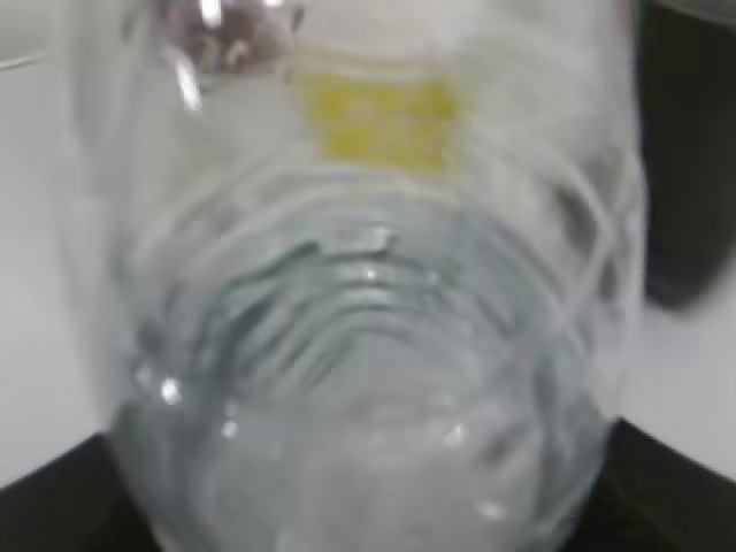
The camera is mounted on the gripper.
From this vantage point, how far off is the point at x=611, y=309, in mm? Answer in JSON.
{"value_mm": 175}

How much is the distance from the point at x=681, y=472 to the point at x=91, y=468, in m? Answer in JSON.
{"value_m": 0.073}

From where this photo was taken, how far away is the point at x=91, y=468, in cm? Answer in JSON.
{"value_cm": 7.1}

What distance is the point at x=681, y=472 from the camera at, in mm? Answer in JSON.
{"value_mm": 70}

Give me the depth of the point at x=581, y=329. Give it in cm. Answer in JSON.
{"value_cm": 17.1}

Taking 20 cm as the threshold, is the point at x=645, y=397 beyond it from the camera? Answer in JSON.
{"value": false}

